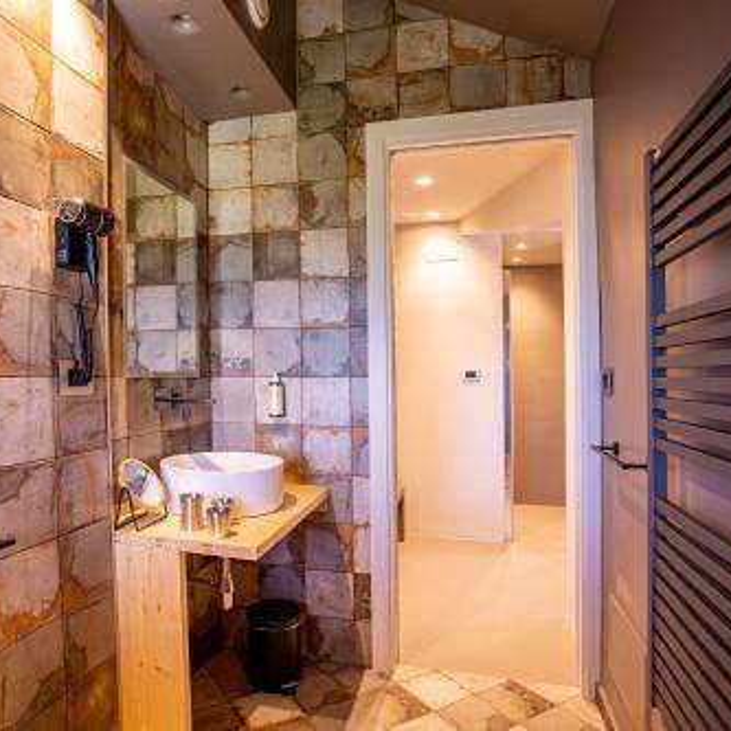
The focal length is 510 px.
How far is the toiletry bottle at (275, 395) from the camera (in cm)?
221.5
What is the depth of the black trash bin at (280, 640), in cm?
202.9
